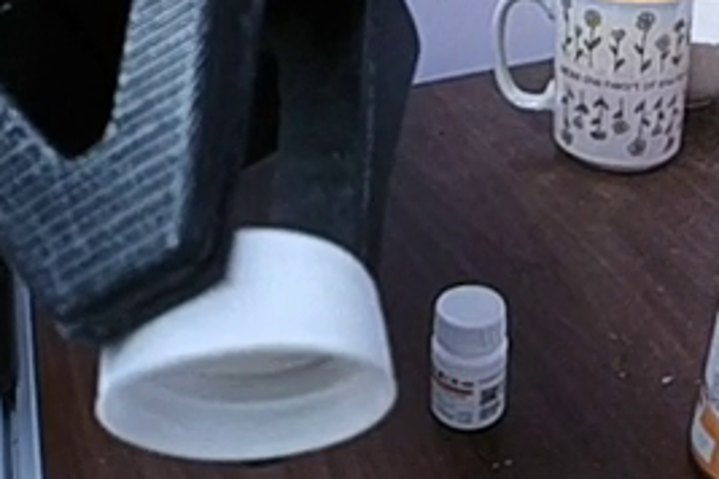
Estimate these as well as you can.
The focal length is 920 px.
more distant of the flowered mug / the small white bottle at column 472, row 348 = The flowered mug
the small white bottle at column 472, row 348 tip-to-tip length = 6.3 centimeters
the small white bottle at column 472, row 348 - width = 3.2 centimeters
